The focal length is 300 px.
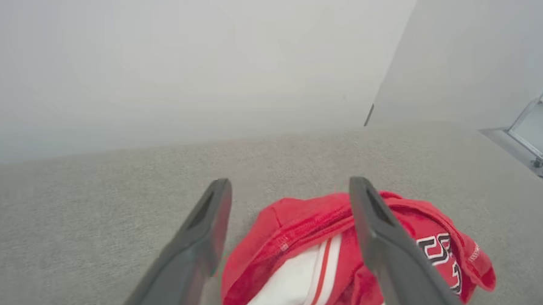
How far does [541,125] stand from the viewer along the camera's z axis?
1263 millimetres

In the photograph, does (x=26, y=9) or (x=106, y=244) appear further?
(x=26, y=9)

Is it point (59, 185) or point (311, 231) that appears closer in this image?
point (311, 231)

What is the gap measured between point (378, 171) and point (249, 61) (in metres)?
0.31

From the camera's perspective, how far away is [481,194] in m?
0.42

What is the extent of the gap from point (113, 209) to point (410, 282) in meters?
0.33

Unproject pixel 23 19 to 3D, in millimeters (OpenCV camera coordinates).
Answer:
(-322, -172, 391)

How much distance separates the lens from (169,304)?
2.63 inches

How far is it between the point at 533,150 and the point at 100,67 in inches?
58.75

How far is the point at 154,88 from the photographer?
1.719 ft

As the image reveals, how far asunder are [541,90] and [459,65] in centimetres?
63.8

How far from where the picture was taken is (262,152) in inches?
16.85

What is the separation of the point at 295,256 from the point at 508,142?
1.35 m

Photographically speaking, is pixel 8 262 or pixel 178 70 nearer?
pixel 8 262

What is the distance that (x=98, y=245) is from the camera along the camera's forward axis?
0.972 feet

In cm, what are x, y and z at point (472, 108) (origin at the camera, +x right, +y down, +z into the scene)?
(72.7, -15.8, 102.2)

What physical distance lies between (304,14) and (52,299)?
52.1 centimetres

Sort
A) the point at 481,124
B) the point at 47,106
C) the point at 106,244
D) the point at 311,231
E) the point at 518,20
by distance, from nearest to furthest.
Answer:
the point at 311,231
the point at 106,244
the point at 47,106
the point at 518,20
the point at 481,124

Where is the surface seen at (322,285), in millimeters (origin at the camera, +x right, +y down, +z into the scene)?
(37, 97, 219)

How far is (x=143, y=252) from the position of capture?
29.4cm

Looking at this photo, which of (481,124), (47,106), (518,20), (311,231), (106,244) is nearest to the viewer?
(311,231)

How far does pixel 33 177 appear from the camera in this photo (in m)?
0.35

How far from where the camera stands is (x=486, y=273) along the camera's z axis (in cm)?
27.7
